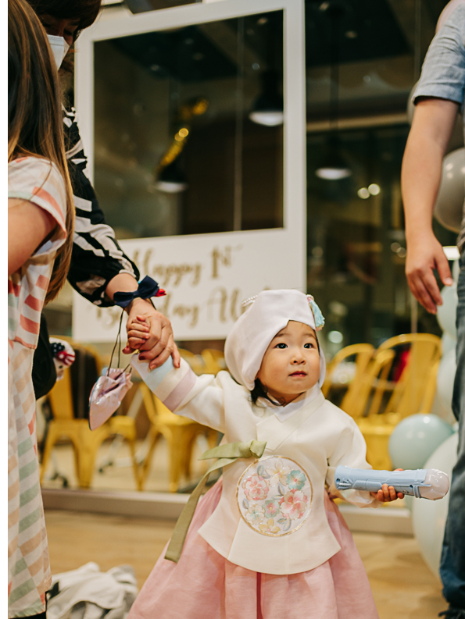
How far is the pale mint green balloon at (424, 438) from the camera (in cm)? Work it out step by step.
Edges: (391, 433), (452, 433)
True size ≈ 19.6 cm
Size in pixels = 452 − 391 = 61 px
Focal length ≈ 640 px
Depth = focal length × true size ÷ size in pixels = 640 × 19.6 ÷ 61 = 205.6 cm
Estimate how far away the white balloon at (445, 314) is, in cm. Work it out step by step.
Edges: (454, 282), (451, 337)
True size ≈ 16.7 cm
Size in pixels = √((454 − 451)² + (337 − 282)²) = 55 px
Depth = focal length × true size ÷ size in pixels = 640 × 16.7 ÷ 55 = 194.3 cm
